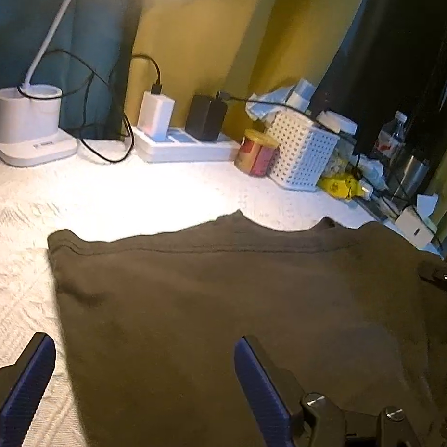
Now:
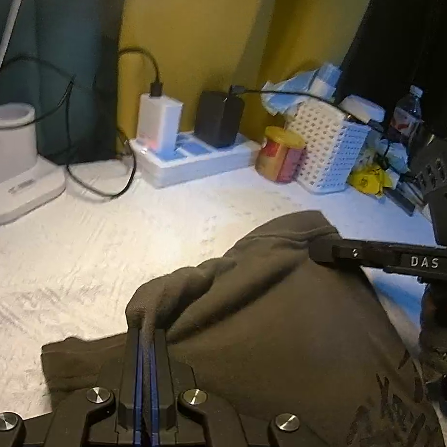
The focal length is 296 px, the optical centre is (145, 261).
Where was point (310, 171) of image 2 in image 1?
[281, 169]
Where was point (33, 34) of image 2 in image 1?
[70, 34]
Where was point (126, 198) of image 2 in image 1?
[122, 165]
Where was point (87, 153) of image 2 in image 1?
[97, 133]
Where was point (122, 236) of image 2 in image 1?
[114, 186]
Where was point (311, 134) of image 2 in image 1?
[284, 138]
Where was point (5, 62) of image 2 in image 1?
[47, 50]
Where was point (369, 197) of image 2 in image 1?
[338, 201]
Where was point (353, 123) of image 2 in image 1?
[322, 130]
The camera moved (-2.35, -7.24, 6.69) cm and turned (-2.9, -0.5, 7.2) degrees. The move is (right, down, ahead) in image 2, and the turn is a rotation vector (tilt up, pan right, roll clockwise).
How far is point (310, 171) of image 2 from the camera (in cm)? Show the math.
Same point in image 1: (281, 169)
Lens distortion: too large to triangulate
Estimated depth ≈ 33.9 cm
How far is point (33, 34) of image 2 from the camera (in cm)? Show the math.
Same point in image 1: (70, 34)
Lens distortion: too large to triangulate
Estimated depth ≈ 19.0 cm
